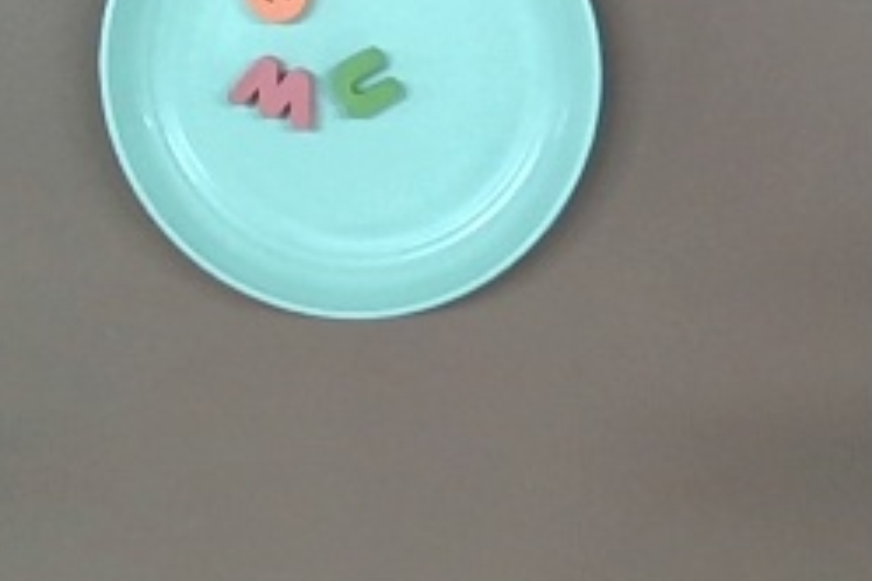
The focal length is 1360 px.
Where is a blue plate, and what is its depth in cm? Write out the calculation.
Position in the image: (365, 215)
Edge pixels: (103, 70), (597, 70)
Apparent size = 597 - 103 = 494 px
Physical size ≈ 19.6 cm
Distance = focal length × physical size / apparent size = 1360 × 19.6 / 494 = 54.0 cm
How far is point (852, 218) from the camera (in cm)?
58.0
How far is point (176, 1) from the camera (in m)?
0.547
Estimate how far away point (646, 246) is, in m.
0.582
